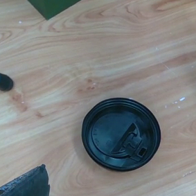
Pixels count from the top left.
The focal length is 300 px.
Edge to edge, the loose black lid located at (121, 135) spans 3.6 inches.
